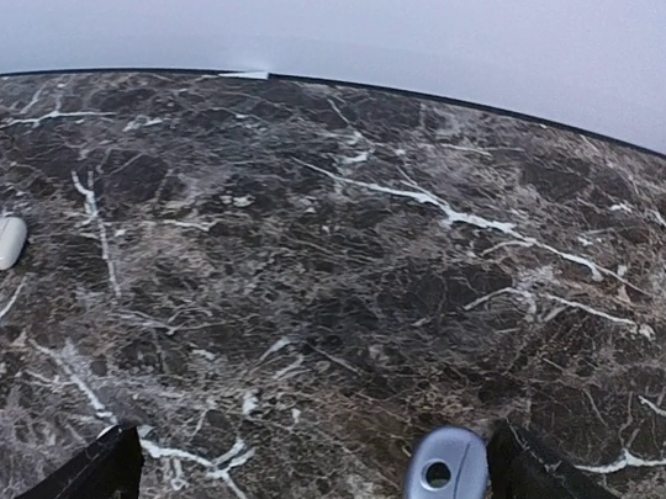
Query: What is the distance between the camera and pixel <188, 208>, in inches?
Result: Close to 13.3 inches.
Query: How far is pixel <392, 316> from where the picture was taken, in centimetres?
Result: Close to 28.5 centimetres.
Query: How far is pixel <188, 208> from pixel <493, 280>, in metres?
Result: Roughly 0.249 metres in a straight line.
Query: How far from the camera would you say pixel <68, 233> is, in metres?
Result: It's roughly 0.325 metres from the lens.
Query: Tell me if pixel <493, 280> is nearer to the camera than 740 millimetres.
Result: yep
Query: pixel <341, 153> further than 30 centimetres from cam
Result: yep
